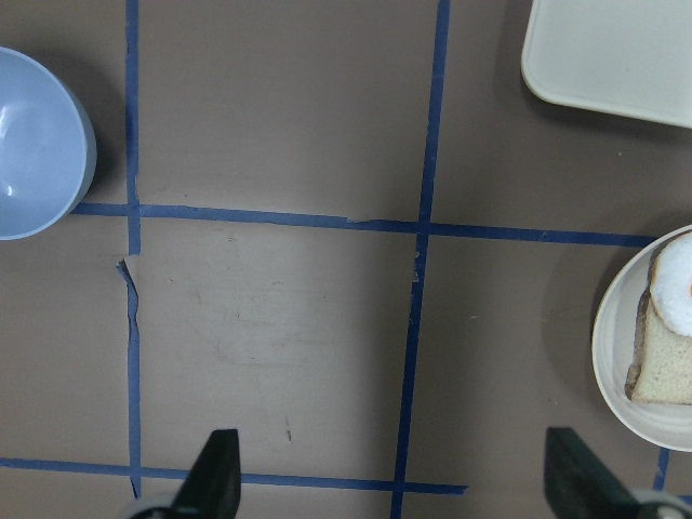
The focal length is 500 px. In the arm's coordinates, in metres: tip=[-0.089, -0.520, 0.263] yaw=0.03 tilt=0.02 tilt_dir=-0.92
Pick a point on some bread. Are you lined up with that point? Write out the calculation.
Bread: pixel (660, 373)
Going straight down, the gripper lands at: (362, 288)
Offset right in the image ≈ 0.250 m
Offset up in the image ≈ -0.077 m
Image right, in the arm's axes = (cos(yaw), sin(yaw)) = (cos(0.03), sin(0.03)) = (1.000, 0.030)
Image up, in the arm's axes = (-sin(yaw), cos(yaw)) = (-0.030, 1.000)
Move = offset right · image right + offset up · image up = 0.250 · (1.000, 0.030) + (-0.077) · (-0.030, 1.000) = (0.252, -0.070) m
Target = tip + move = (-0.089, -0.520) + (0.252, -0.070) = (0.163, -0.590) m
Distance to move = √(0.252² + (-0.070)²) = 0.262 m
Lined up (within 0.02 m)? 0.262 ≥ 0.02, so no
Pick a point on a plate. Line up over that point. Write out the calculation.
Plate: pixel (664, 424)
Going straight down, the gripper lands at: (362, 288)
Offset right in the image ≈ 0.261 m
Offset up in the image ≈ -0.126 m
Image right, in the arm's axes = (cos(yaw), sin(yaw)) = (cos(0.03), sin(0.03)) = (1.000, 0.030)
Image up, in the arm's axes = (-sin(yaw), cos(yaw)) = (-0.030, 1.000)
Move = offset right · image right + offset up · image up = 0.261 · (1.000, 0.030) + (-0.126) · (-0.030, 1.000) = (0.265, -0.118) m
Target = tip + move = (-0.089, -0.520) + (0.265, -0.118) = (0.176, -0.638) m
Distance to move = √(0.265² + (-0.118)²) = 0.290 m
Lined up before moving (within 0.02 m)? 0.290 ≥ 0.02, so no
